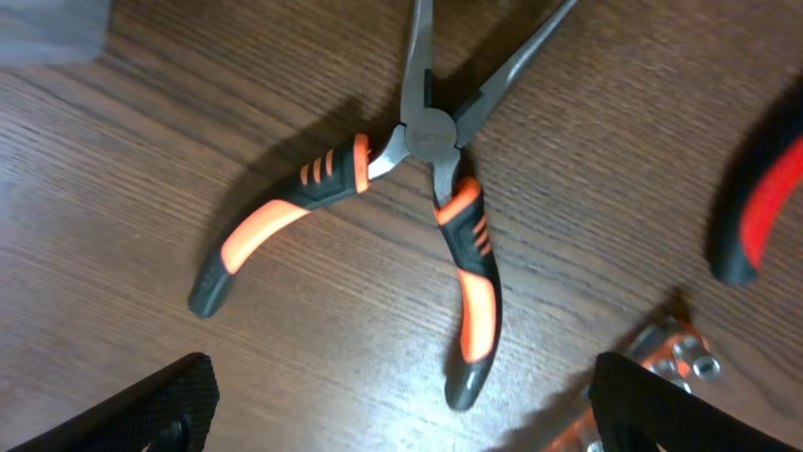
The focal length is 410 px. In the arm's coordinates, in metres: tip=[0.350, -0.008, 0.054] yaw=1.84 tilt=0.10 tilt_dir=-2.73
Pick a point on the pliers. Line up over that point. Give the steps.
Pliers: pixel (433, 133)
Spot straight below the gripper: (400, 262)
Error right in the image: about 0.010 m
Error up in the image: about 0.050 m
Image right, in the arm's axes = (cos(yaw), sin(yaw)) = (cos(1.84), sin(1.84)) = (-0.266, 0.964)
Image up, in the arm's axes = (-sin(yaw), cos(yaw)) = (-0.964, -0.266)
Move = error right * image right + error up * image up = 0.010 * (-0.266, 0.964) + 0.050 * (-0.964, -0.266) = (-0.051, -0.004) m
New position = tip + move = (0.350, -0.008) + (-0.051, -0.004) = (0.299, -0.012) m
Distance to move = sqrt((-0.051)^2 + (-0.004)^2) = 0.051 m
Lined up to begin with (within 0.02 m)? 0.051 >= 0.02, so no
